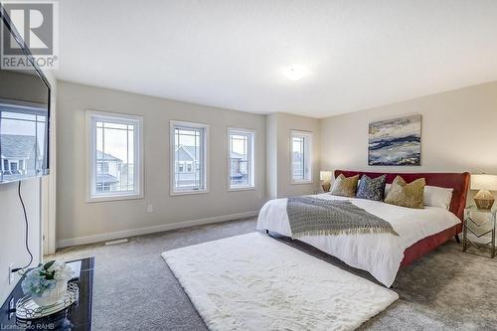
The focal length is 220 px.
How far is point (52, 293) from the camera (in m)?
1.188
